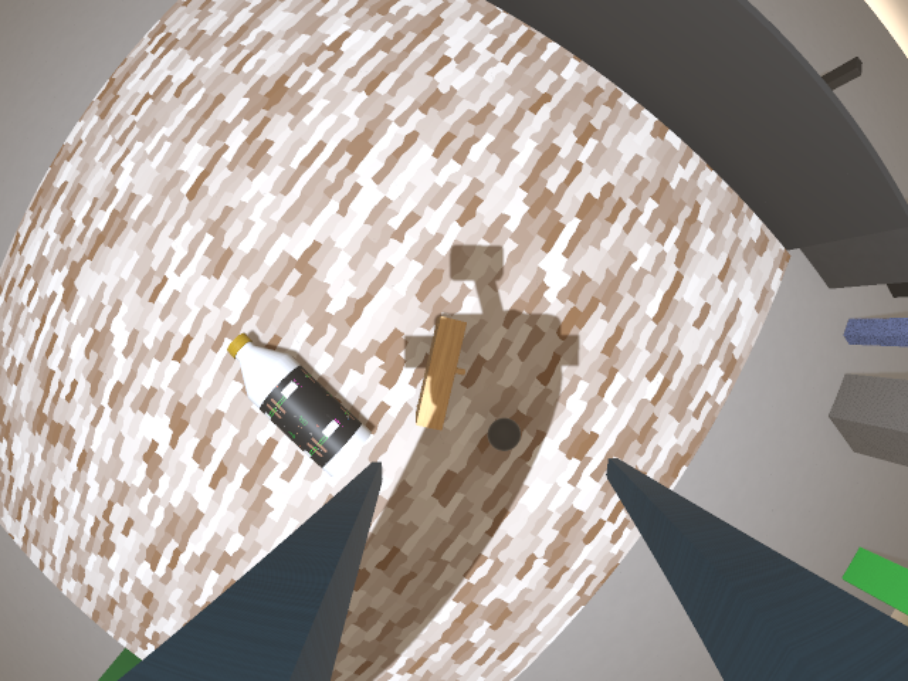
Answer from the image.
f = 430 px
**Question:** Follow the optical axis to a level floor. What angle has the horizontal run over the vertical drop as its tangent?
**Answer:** roughly 6 deg

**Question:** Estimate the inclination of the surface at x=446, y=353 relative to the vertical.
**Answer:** roughly 90 deg

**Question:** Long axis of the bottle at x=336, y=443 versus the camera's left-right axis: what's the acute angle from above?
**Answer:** roughly 44 deg

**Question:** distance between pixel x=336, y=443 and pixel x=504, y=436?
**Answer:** roughly 18.7 centimeters

